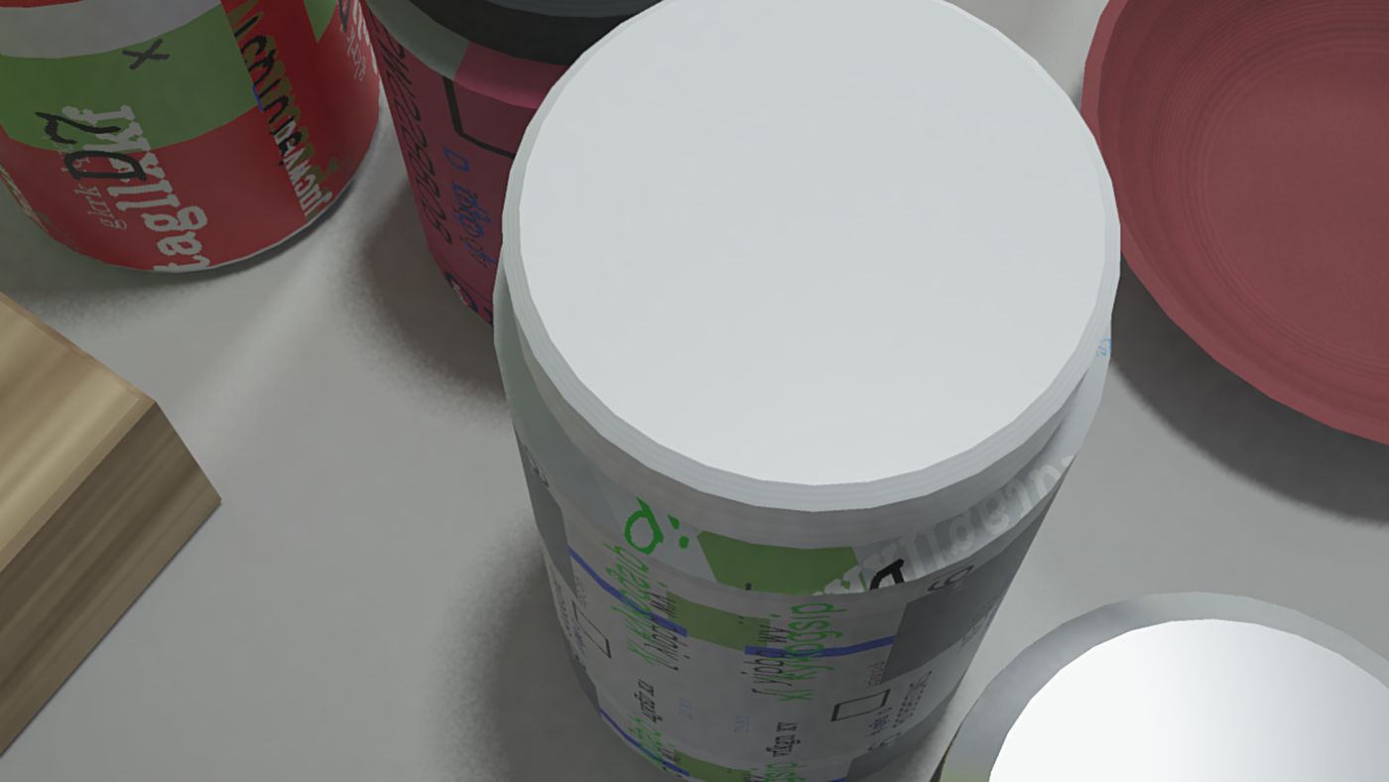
how far away is the jar located at <797, 365> from the camera in this shot
I need it in centimeters. Tell me briefly.
Approximately 18.0 centimeters.

Give me the direct distance from the point at <996, 294> to the jar located at <797, 365>. I need it in centimeters. Tell me briefly.
approx 2.2 centimeters

What's the z-distance of the point at <297, 125> from the camera (centimeters)? Tell me briefly.
30.8 centimeters from the camera.

